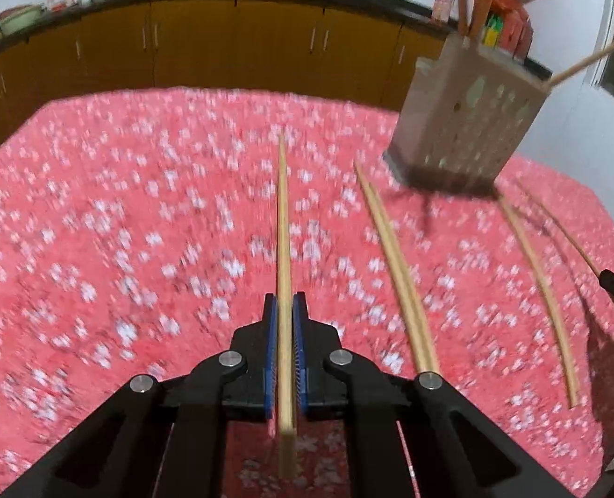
[request] What's the depth of pixel (310,432) in this frame?
[reply] approximately 118 mm
[request] I'm trying to tell which is farther from the camera, pixel (403,357) or pixel (168,154).
[reply] pixel (168,154)
[request] how far the red floral cloth seen at (99,253) from pixel (283,164)
[reply] approximately 159 mm
[request] Let me know the depth of the red floral cloth seen at (99,253).
[reply] approximately 150 mm
